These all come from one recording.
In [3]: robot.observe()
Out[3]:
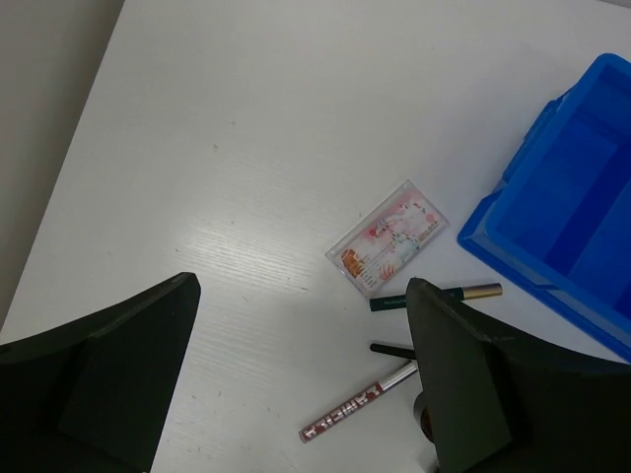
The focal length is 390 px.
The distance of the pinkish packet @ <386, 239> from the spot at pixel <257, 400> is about 20.6 cm.
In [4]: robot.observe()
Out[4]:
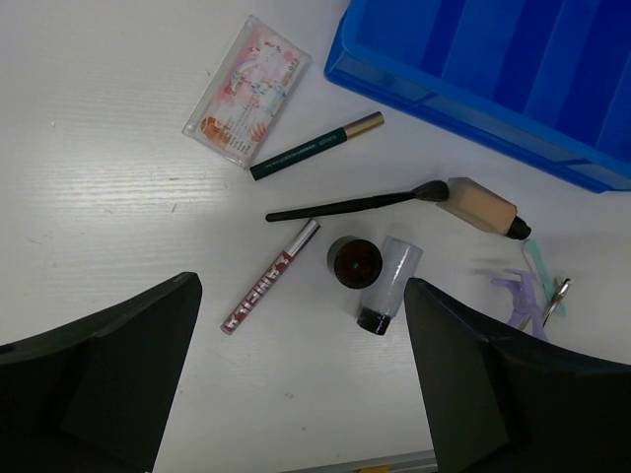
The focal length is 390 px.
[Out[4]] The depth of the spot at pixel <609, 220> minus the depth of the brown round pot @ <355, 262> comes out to 8.6 cm.
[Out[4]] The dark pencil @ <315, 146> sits 34.7 cm from the camera.
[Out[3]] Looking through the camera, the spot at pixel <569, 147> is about 39.7 cm away.
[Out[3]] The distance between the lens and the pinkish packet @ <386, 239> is 38.8 cm.
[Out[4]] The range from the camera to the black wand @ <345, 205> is 36.2 cm.
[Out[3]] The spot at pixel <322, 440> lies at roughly 38.0 cm from the camera.
